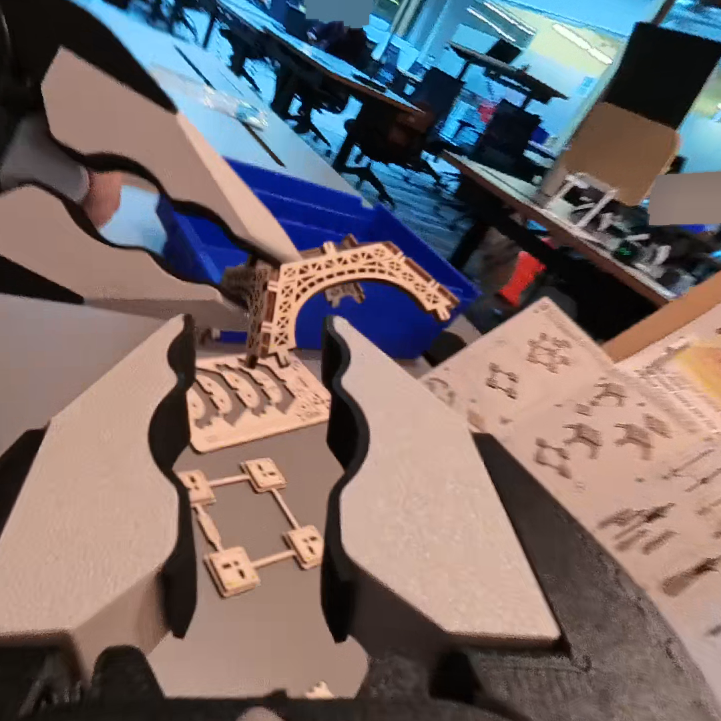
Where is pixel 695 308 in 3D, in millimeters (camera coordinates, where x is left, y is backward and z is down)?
(-277, -527, -43)

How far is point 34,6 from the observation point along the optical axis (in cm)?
14.8

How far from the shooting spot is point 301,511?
1.191 ft

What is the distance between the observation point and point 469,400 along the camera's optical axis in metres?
0.526

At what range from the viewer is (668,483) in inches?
17.34

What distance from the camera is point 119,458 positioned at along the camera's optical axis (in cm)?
8.0

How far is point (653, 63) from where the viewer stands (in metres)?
1.823

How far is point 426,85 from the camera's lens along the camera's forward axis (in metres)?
4.197

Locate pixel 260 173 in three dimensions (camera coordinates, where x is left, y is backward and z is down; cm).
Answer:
(11.9, -59.9, -21.1)

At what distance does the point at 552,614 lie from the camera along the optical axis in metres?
0.070

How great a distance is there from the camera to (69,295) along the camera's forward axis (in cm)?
15.6
